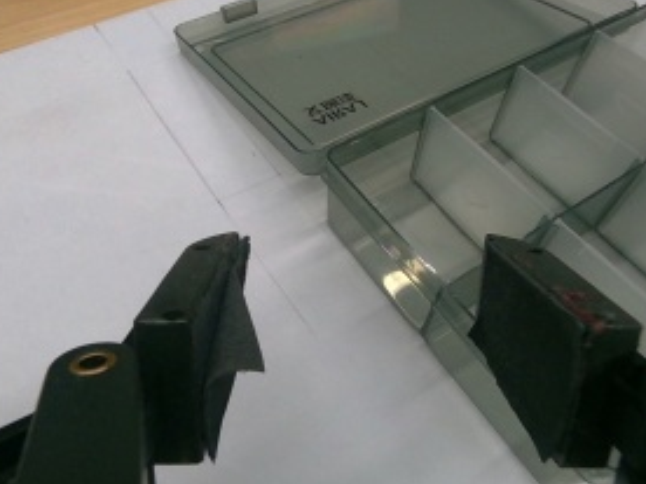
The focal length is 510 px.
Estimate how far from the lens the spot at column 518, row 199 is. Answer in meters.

0.179 meters

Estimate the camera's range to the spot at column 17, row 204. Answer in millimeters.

214 millimeters

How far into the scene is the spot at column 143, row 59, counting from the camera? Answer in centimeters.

27.2 centimeters

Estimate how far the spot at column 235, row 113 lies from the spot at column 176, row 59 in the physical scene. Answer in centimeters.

5.4 centimeters

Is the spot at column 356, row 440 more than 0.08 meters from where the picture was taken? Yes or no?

yes

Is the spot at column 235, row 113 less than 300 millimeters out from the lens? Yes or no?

yes

